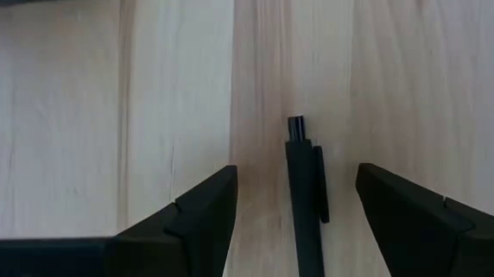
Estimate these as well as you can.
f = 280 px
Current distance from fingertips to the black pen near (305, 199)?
0.4 inches

